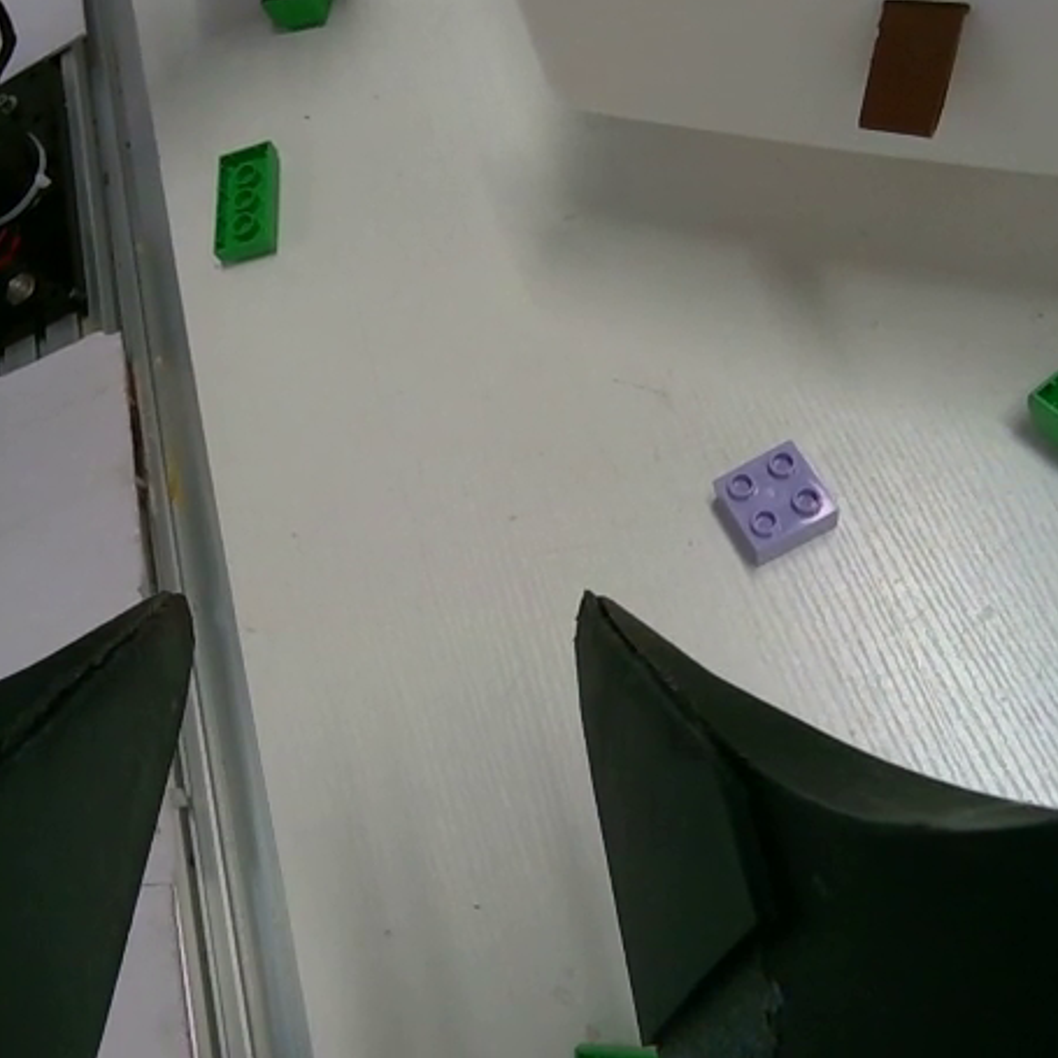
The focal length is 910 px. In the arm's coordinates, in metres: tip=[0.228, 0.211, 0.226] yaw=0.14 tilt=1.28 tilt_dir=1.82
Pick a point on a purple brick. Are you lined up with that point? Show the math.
Purple brick: pixel (775, 503)
Spot straight below the gripper: (598, 759)
Offset right in the image ≈ 0.072 m
Offset up in the image ≈ 0.084 m
Image right, in the arm's axes = (cos(yaw), sin(yaw)) = (cos(0.14), sin(0.14)) = (0.990, 0.140)
Image up, in the arm's axes = (-sin(yaw), cos(yaw)) = (-0.140, 0.990)
Move = offset right · image right + offset up · image up = 0.072 · (0.990, 0.140) + 0.084 · (-0.140, 0.990) = (0.060, 0.093) m
Target = tip + move = (0.228, 0.211) + (0.060, 0.093) = (0.288, 0.304) m
Length of the move = √(0.060² + 0.093²) = 0.111 m
Lined up (within 0.02 m)? 0.111 ≥ 0.02, so no
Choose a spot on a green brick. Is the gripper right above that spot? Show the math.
Green brick: pixel (247, 205)
Spot straight below the gripper: (598, 759)
Offset right in the image ≈ -0.162 m
Offset up in the image ≈ 0.285 m
Image right, in the arm's axes = (cos(yaw), sin(yaw)) = (cos(0.14), sin(0.14)) = (0.990, 0.140)
Image up, in the arm's axes = (-sin(yaw), cos(yaw)) = (-0.140, 0.990)
Move = offset right · image right + offset up · image up = -0.162 · (0.990, 0.140) + 0.285 · (-0.140, 0.990) = (-0.200, 0.259) m
Target = tip + move = (0.228, 0.211) + (-0.200, 0.259) = (0.028, 0.470) m
Length of the move = √((-0.200)² + 0.259²) = 0.327 m
Lined up (within 0.02 m)? 0.327 ≥ 0.02, so no
